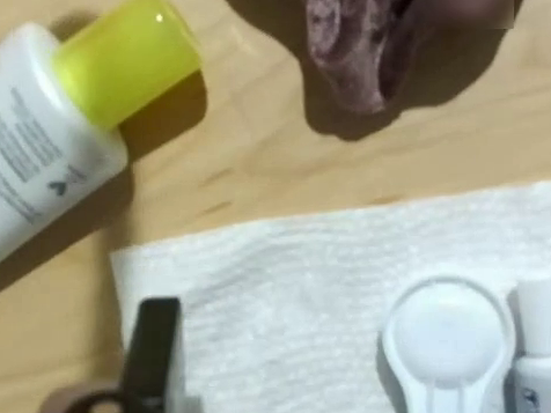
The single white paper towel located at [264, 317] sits 20.9cm from the camera.
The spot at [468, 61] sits 20.8cm from the camera.
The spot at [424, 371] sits 20.0cm from the camera.
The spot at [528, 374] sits 19.3cm from the camera.
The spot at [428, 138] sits 20.8cm from the camera.
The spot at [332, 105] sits 21.0cm from the camera.
